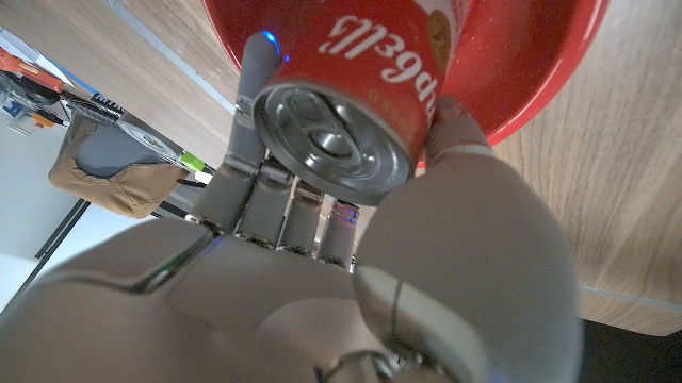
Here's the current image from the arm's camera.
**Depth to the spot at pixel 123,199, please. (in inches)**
Approx. 50.7 inches.

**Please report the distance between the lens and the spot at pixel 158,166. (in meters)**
Approx. 1.362 meters.

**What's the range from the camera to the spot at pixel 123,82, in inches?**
Approx. 12.9 inches.

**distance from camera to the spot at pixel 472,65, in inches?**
Approx. 5.3 inches.

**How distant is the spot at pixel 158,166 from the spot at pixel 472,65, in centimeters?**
Approx. 165.4 centimeters.

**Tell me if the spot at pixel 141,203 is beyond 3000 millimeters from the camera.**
No.

